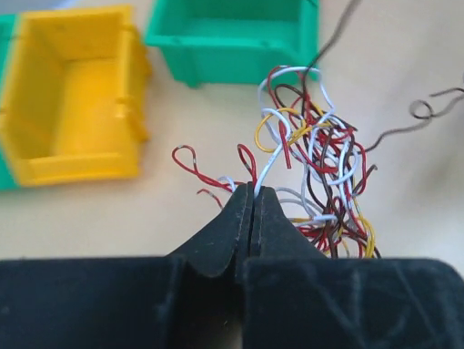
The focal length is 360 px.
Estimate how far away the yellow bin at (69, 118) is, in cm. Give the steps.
Physical size ~ 18.0 cm
Edge pixels: (66, 10), (77, 179)
Size in the image = sqrt((77 - 66)**2 + (179 - 10)**2) = 169 px
Depth = focal length * physical size / size in the image = 360 * 18.0 / 169 = 38.3 cm
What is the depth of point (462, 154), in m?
0.379
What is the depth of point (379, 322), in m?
0.030
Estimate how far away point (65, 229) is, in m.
0.361
